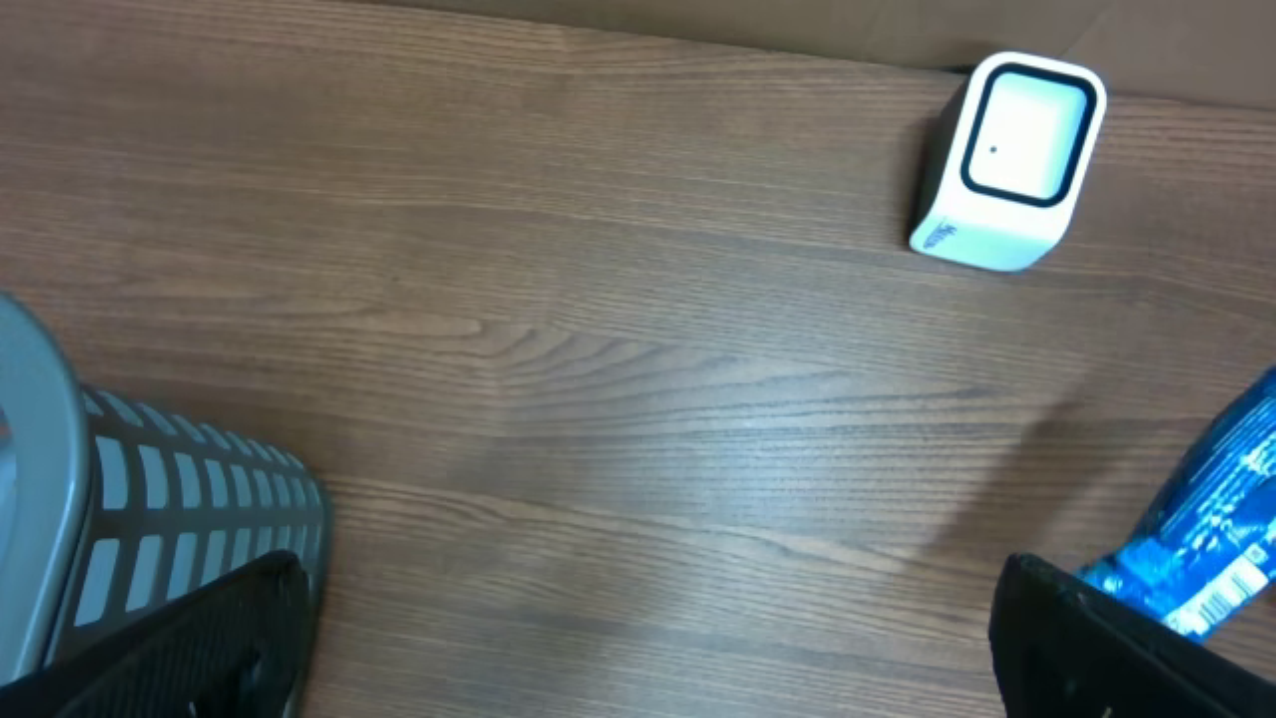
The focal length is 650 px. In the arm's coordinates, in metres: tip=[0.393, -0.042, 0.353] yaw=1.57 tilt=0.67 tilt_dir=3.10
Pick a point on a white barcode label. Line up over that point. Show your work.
White barcode label: pixel (1239, 585)
Going straight down, the gripper lands at: (622, 522)
Error right in the image ≈ 0.286 m
Error up in the image ≈ -0.022 m
Image right, in the arm's axes = (cos(yaw), sin(yaw)) = (cos(1.57), sin(1.57)) = (0.001, 1.000)
Image up, in the arm's axes = (-sin(yaw), cos(yaw)) = (-1.000, 0.001)
Move = error right × image right + error up × image up = 0.286 × (0.001, 1.000) + (-0.022) × (-1.000, 0.001) = (0.022, 0.286) m
Target = tip + move = (0.393, -0.042) + (0.022, 0.286) = (0.415, 0.244) m
Length of the move = √(0.022² + 0.286²) = 0.287 m
Lined up already (within 0.02 m)? 0.287 ≥ 0.02, so no
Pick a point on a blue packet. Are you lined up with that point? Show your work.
Blue packet: pixel (1193, 567)
Going straight down, the gripper lands at: (622, 522)
Error right in the image ≈ 0.270 m
Error up in the image ≈ -0.015 m
Image right, in the arm's axes = (cos(yaw), sin(yaw)) = (cos(1.57), sin(1.57)) = (0.001, 1.000)
Image up, in the arm's axes = (-sin(yaw), cos(yaw)) = (-1.000, 0.001)
Move = error right × image right + error up × image up = 0.270 × (0.001, 1.000) + (-0.015) × (-1.000, 0.001) = (0.015, 0.270) m
Target = tip + move = (0.393, -0.042) + (0.015, 0.270) = (0.408, 0.228) m
Length of the move = √(0.015² + 0.270²) = 0.270 m
Lined up (within 0.02 m)? 0.270 ≥ 0.02, so no
